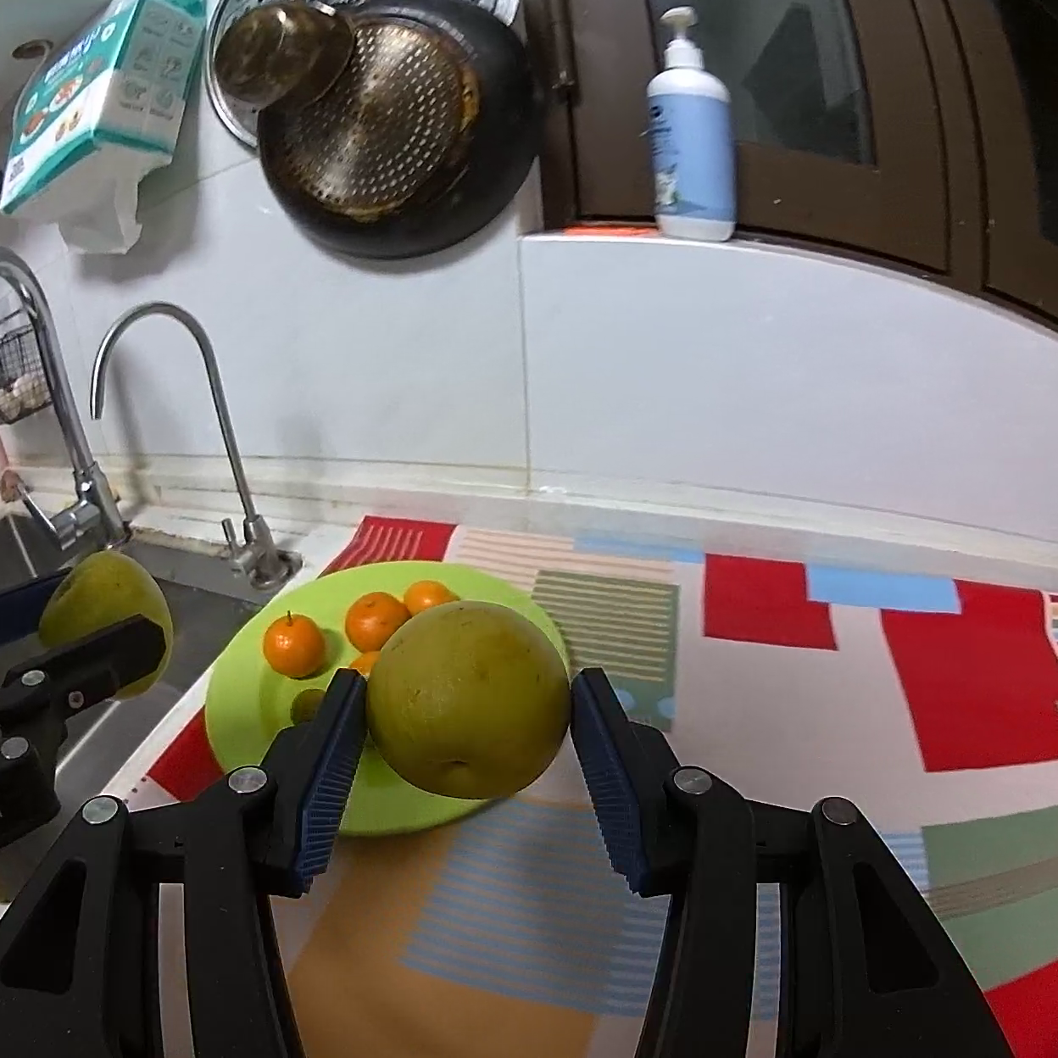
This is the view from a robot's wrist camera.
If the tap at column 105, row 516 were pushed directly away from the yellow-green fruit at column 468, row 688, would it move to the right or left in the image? left
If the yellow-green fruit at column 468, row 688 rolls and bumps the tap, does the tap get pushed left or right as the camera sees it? left
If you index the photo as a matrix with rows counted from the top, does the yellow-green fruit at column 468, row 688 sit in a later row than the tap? yes
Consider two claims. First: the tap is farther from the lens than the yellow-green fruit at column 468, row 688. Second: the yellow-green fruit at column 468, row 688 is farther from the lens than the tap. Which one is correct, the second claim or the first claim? the first claim
